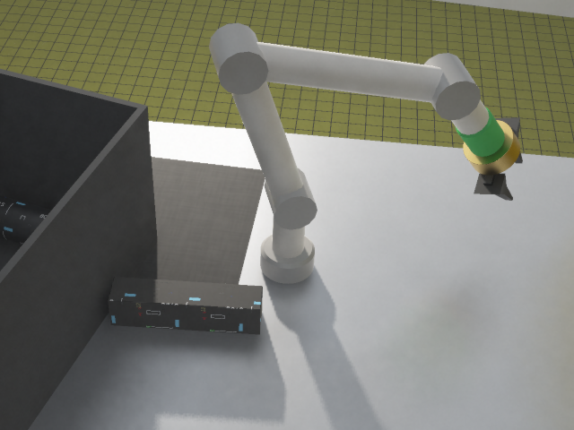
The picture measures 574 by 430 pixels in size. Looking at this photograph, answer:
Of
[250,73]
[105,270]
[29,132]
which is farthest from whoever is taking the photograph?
[29,132]

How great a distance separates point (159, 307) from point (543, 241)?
20.91 inches

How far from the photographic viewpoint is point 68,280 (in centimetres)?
105.7

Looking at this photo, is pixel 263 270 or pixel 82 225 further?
pixel 263 270

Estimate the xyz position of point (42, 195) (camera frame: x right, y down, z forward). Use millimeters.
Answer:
(-326, -26, 1294)

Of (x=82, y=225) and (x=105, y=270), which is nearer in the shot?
(x=82, y=225)

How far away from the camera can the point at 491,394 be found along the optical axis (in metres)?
1.11

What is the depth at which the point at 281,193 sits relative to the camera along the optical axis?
1146 millimetres

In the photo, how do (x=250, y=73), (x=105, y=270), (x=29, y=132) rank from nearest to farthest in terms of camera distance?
(x=250, y=73), (x=105, y=270), (x=29, y=132)

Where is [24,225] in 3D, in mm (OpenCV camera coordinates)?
(-333, 13, 1229)

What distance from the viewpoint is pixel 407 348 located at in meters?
1.16

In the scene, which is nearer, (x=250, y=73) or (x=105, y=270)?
(x=250, y=73)

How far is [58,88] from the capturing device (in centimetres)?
115.9

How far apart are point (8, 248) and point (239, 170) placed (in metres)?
0.34

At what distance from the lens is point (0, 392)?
0.97 meters

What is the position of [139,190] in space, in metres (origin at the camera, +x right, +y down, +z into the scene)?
(-0.180, -0.030, 1.180)

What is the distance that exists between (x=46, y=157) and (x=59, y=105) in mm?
96

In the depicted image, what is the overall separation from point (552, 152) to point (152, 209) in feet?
6.41

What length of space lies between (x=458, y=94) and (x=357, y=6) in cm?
254.2

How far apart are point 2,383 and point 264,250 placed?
15.13 inches

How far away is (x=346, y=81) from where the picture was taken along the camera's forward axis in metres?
1.05

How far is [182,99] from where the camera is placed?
305.9cm

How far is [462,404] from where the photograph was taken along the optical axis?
1103 mm
